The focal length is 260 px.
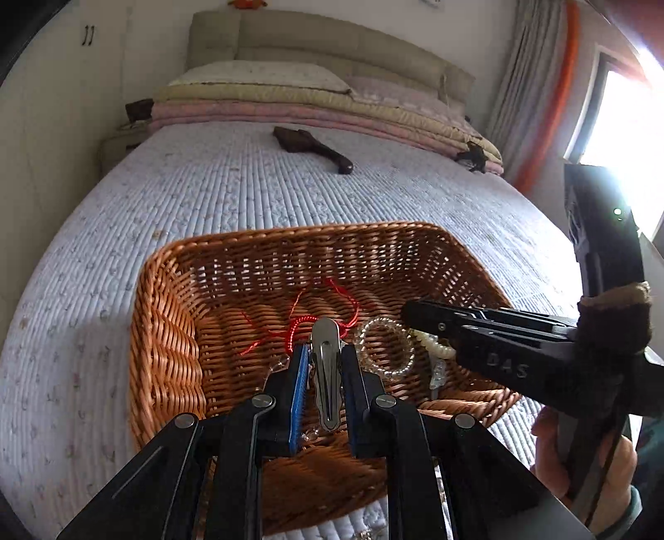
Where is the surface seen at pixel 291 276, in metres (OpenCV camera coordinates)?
(-0.029, -0.007, 0.213)

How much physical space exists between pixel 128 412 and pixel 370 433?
0.172 m

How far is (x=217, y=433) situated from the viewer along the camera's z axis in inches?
2.58

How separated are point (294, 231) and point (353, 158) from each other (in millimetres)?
486

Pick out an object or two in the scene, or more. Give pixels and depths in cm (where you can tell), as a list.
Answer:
- pearl bracelet (385,348)
- brown wicker basket (167,333): 13.4 cm
- dark brown wooden brush (312,146): 55.6 cm
- silver hair clip (325,374): 11.5 cm
- red cord (306,320)
- window (623,116)

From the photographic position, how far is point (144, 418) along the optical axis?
0.084 meters

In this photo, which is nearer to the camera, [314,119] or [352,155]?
[352,155]

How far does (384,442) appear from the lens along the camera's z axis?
0.064 metres

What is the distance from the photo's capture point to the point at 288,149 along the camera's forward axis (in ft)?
1.788

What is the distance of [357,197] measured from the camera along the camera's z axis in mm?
415

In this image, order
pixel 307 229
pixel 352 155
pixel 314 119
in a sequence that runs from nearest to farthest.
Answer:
pixel 307 229 → pixel 352 155 → pixel 314 119

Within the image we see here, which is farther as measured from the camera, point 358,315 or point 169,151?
point 169,151

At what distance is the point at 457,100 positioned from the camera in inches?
51.41

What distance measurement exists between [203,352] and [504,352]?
0.606ft

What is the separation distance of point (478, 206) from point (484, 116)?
182.1cm

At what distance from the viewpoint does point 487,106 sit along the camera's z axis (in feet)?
4.753

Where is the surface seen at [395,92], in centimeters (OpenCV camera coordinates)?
(31.0, -86.3, 88.4)

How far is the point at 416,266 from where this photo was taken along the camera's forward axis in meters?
0.266
